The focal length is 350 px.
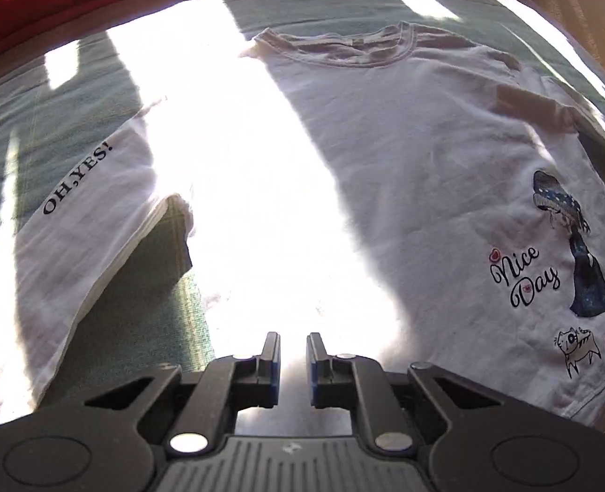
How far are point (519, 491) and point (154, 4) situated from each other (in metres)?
0.630

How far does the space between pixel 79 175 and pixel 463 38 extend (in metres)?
0.487

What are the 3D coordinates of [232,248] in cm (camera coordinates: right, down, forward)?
(-4.9, 0.2, 24.0)

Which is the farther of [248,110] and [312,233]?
[248,110]

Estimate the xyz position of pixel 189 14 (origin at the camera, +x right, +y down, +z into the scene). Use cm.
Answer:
(-15.7, -33.0, 39.7)

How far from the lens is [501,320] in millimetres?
226

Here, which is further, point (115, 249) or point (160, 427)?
point (115, 249)

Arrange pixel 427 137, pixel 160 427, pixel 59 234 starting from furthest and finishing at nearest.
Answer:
pixel 427 137 → pixel 59 234 → pixel 160 427

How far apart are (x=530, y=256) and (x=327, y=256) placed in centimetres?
17.6

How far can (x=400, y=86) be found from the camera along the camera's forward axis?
32.5 cm

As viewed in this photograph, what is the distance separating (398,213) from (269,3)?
375 millimetres

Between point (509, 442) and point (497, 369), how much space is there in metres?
0.193

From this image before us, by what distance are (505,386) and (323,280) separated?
15.6 cm

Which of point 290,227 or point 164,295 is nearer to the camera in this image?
point 164,295

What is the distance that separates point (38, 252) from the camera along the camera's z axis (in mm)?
231

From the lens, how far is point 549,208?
27.0cm

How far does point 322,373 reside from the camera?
0.330 feet

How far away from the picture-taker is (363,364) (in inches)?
3.83

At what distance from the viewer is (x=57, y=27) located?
41.2cm

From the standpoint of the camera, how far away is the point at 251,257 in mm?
238

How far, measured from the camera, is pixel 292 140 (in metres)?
0.285

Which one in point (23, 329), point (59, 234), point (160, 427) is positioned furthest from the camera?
point (59, 234)

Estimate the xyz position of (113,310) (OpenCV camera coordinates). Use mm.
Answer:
(-132, 45, 216)
